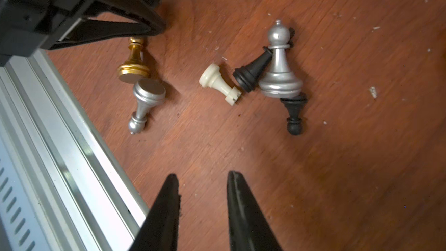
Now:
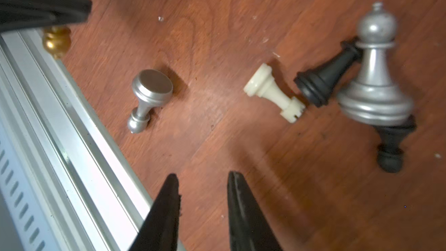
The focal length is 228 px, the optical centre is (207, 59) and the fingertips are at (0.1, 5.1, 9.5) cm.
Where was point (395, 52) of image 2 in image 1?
[298, 53]
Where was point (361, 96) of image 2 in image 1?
[271, 80]
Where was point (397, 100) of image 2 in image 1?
[292, 80]
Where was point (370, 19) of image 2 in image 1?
[273, 29]
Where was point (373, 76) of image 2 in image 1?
[278, 66]
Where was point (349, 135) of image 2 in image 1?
[271, 113]
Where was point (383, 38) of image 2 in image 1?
[281, 41]
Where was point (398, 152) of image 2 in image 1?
[298, 119]
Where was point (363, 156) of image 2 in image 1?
[280, 127]
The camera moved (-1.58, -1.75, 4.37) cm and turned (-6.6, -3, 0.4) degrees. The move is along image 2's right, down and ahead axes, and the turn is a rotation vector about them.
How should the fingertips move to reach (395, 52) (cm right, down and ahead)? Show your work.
Match in image 1: (298, 53)
Lens distortion: small
Without the rotation = (298, 53) rotated by (6.6, 3, -0.4) degrees = (313, 25)
Parallax in x = 313 − 395 = -82 px
Pixels from centre = 313 − 207 = 106 px
Depth = (focal length × move right − pixels from centre × move ahead) / parallax = (228 × (-1.58) − 106 × 4.37) / (-82) = (-360.24 − 463.22) / (-82) = -823.46 / (-82) = 10.0 cm
Right of the camera = (x − centre x) × depth / focal length = (395 − 207) × 10.0 / 228 = 8.2 cm
Down from the camera = (y − centre y) × depth / focal length = (52 − 59) × 10.0 / 228 = -0.3 cm
Offset = (right, down, depth) − fingertips = (8.2, -0.3, 10.0) − (0.1, 5.1, 9.5) = (8.1, -5.4, 0.5) cm
If I closed now, would that point be between the fingertips? no
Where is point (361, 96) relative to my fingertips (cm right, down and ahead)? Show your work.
Match in image 1: (271, 80)
Lens distortion: small
Without the rotation = (271, 80) rotated by (6.6, 3, -0.4) degrees = (284, 53)
Parallax in x = 284 − 361 = -77 px
Pixels from centre = 284 − 207 = 77 px
Depth = (focal length × move right − pixels from centre × move ahead) / parallax = (228 × (-1.58) − 77 × 4.37) / (-77) = (-360.24 − 336.49) / (-77) = -696.73 / (-77) = 9.0 cm
Right of the camera = (x − centre x) × depth / focal length = (361 − 207) × 9.0 / 228 = 6.1 cm
Down from the camera = (y − centre y) × depth / focal length = (96 − 59) × 9.0 / 228 = 1.5 cm
Offset = (right, down, depth) − fingertips = (6.1, 1.5, 9.0) − (0.1, 5.1, 9.5) = (6.0, -3.6, -0.5) cm
If I closed now, would that point be between the fingertips? no
